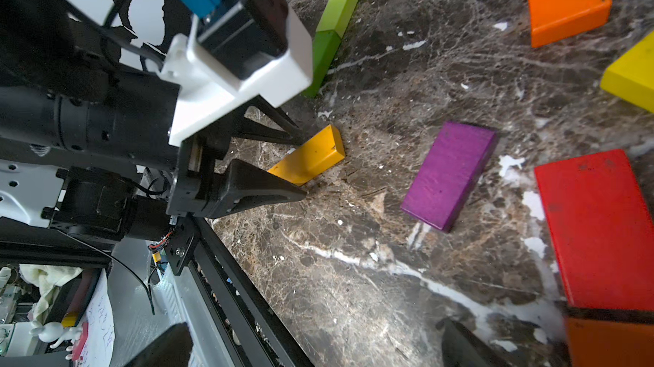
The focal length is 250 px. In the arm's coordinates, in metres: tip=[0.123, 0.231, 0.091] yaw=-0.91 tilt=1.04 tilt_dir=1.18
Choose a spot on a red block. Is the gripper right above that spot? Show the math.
Red block: at (604, 226)
Where the gripper would land: (401, 322)
Error right in the picture: about 0.096 m
Error up in the picture: about 0.038 m
Picture right, in the arm's axes = (cos(yaw), sin(yaw)) = (cos(-0.91), sin(-0.91)) = (0.614, -0.790)
Picture up, in the arm's axes = (-sin(yaw), cos(yaw)) = (0.790, 0.614)
Move = error right * picture right + error up * picture up = 0.096 * (0.614, -0.790) + 0.038 * (0.790, 0.614) = (0.089, -0.053) m
New position = tip + move = (0.123, 0.231) + (0.089, -0.053) = (0.212, 0.178) m
Distance to move = sqrt(0.089^2 + (-0.053)^2) = 0.104 m
Lined up (within 0.02 m)? 0.104 >= 0.02, so no
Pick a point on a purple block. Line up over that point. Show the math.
Purple block: at (463, 146)
Where the gripper would land: (401, 322)
Error right in the picture: about 0.055 m
Error up in the picture: about 0.089 m
Picture right, in the arm's axes = (cos(yaw), sin(yaw)) = (cos(-0.91), sin(-0.91)) = (0.614, -0.790)
Picture up, in the arm's axes = (-sin(yaw), cos(yaw)) = (0.790, 0.614)
Move = error right * picture right + error up * picture up = 0.055 * (0.614, -0.790) + 0.089 * (0.790, 0.614) = (0.104, 0.011) m
New position = tip + move = (0.123, 0.231) + (0.104, 0.011) = (0.227, 0.242) m
Distance to move = sqrt(0.104^2 + 0.011^2) = 0.105 m
Already lined up (within 0.02 m)? 0.105 >= 0.02, so no
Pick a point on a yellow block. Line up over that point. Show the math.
Yellow block: at (320, 152)
Where the gripper would land: (401, 322)
Error right in the picture: about -0.049 m
Error up in the picture: about 0.124 m
Picture right, in the arm's axes = (cos(yaw), sin(yaw)) = (cos(-0.91), sin(-0.91)) = (0.614, -0.790)
Picture up, in the arm's axes = (-sin(yaw), cos(yaw)) = (0.790, 0.614)
Move = error right * picture right + error up * picture up = -0.049 * (0.614, -0.790) + 0.124 * (0.790, 0.614) = (0.068, 0.115) m
New position = tip + move = (0.123, 0.231) + (0.068, 0.115) = (0.191, 0.346) m
Distance to move = sqrt(0.068^2 + 0.115^2) = 0.134 m
Already lined up (within 0.02 m)? 0.134 >= 0.02, so no
